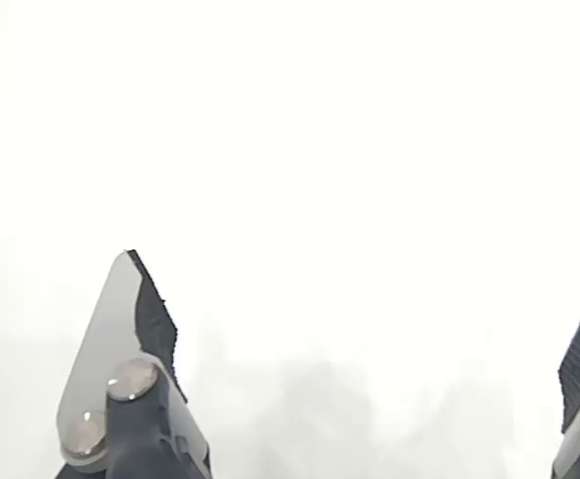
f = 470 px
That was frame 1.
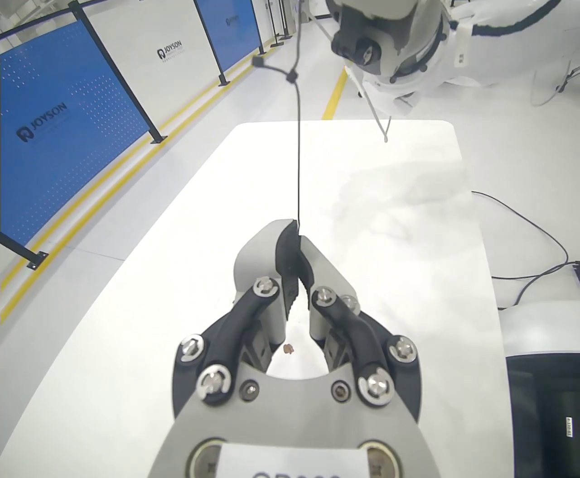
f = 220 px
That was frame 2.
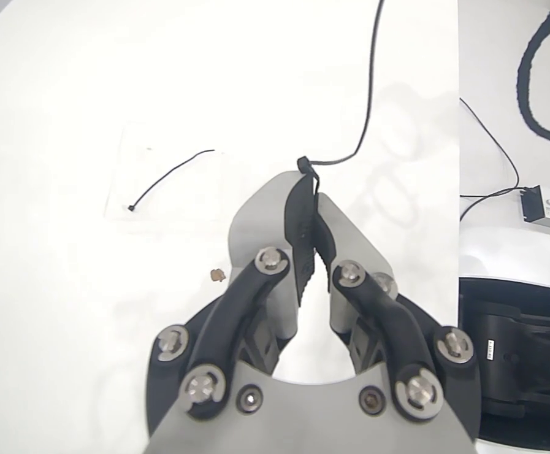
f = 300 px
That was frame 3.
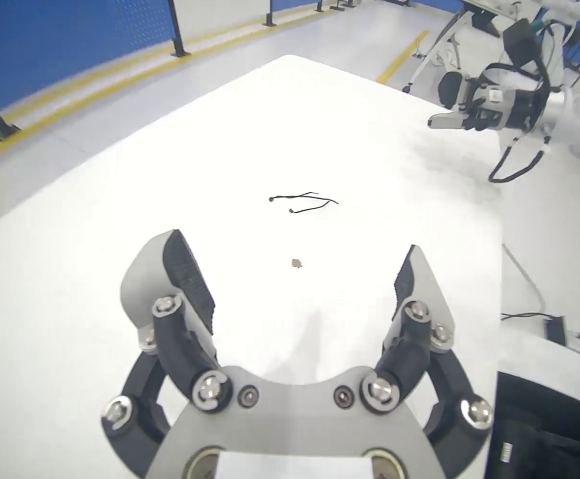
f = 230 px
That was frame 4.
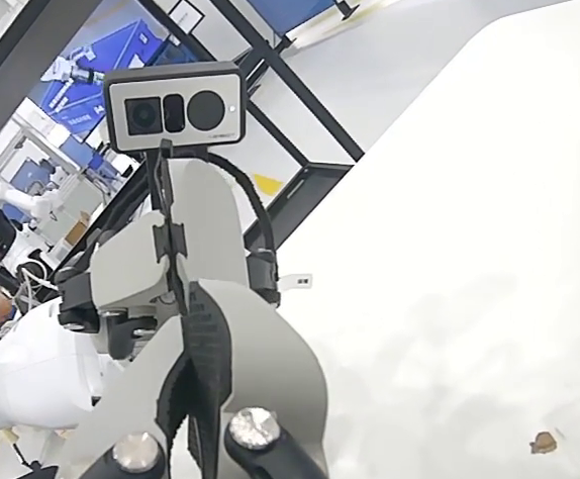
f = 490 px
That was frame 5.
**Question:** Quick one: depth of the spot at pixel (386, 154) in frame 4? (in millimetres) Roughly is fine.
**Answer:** ~402 millimeters

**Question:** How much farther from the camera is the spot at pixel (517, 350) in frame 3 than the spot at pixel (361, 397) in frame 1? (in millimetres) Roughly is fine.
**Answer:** 422 millimeters

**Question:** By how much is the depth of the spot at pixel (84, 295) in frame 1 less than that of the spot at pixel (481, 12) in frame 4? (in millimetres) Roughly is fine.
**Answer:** 1086 millimeters

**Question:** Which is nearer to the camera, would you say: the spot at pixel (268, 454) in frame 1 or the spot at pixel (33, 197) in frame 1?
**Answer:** the spot at pixel (268, 454) in frame 1

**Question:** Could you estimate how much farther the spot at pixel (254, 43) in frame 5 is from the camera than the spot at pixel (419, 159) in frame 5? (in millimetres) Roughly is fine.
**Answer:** ~309 millimeters

